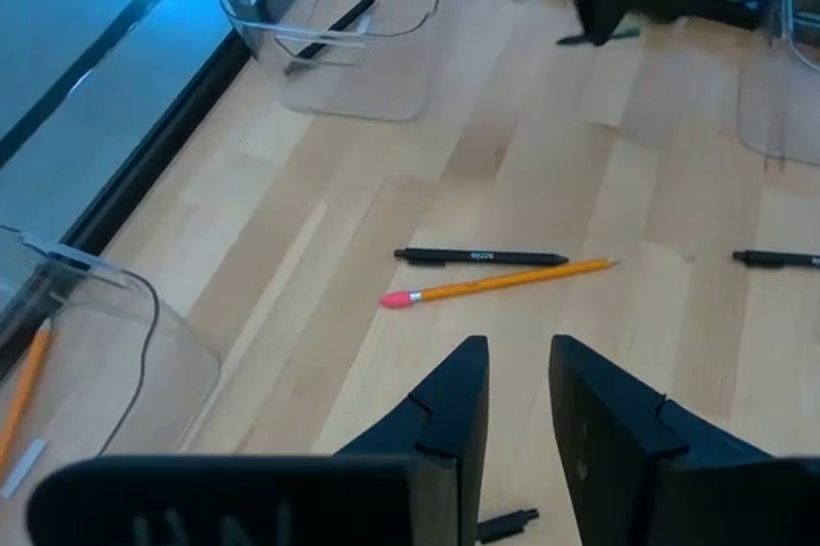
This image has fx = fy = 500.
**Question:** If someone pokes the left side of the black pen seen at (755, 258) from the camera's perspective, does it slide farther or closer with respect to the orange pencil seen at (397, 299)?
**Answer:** farther

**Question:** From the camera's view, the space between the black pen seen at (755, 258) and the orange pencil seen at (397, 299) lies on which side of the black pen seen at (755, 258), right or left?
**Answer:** left

